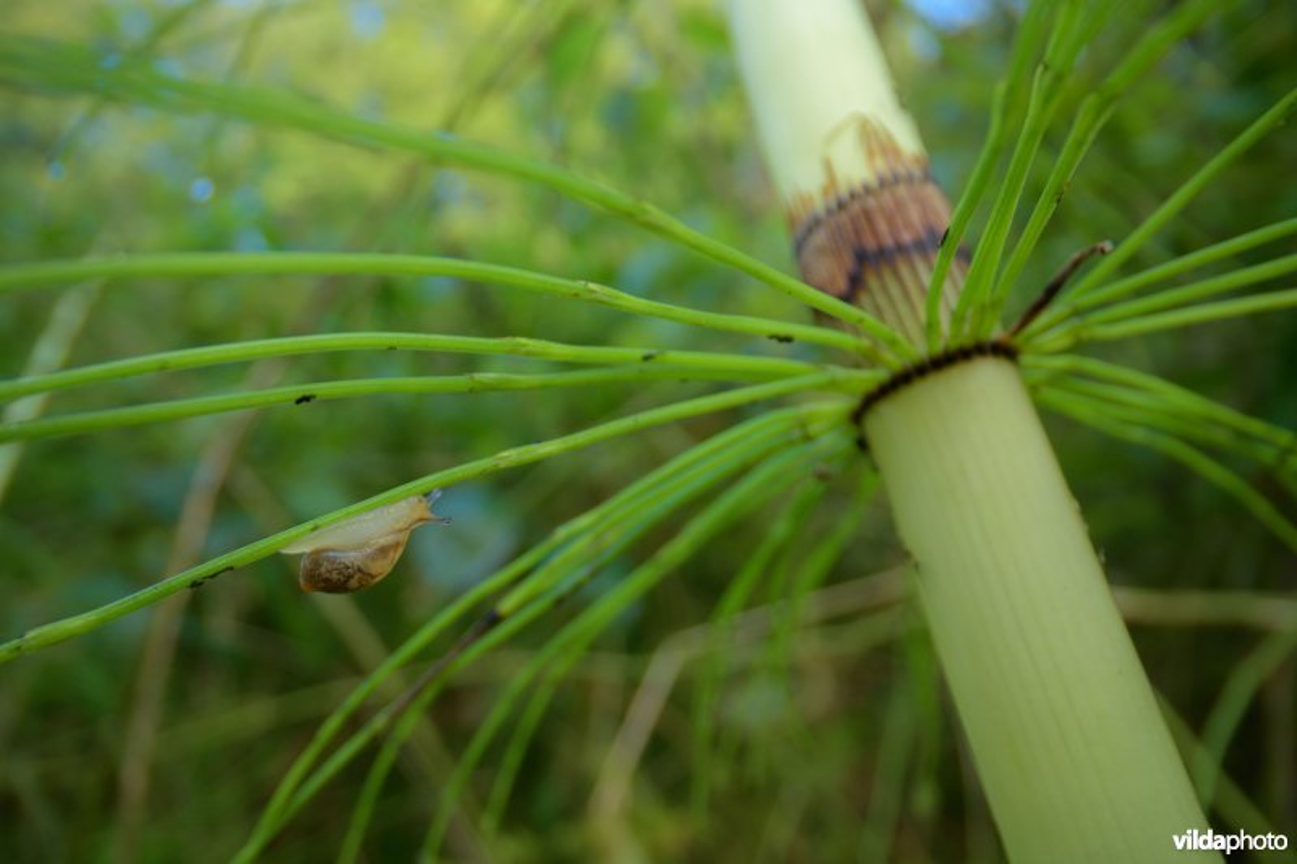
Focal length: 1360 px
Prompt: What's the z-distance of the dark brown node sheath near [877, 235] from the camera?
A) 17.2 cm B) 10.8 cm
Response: B

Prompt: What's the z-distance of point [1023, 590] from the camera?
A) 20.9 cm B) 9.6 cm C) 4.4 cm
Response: B

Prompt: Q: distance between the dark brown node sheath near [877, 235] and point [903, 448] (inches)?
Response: 0.7 in.

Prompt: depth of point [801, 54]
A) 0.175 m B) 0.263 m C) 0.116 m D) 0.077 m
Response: C

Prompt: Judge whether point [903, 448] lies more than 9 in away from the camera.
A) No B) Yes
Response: A

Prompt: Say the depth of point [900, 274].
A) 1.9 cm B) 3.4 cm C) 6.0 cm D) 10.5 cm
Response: D

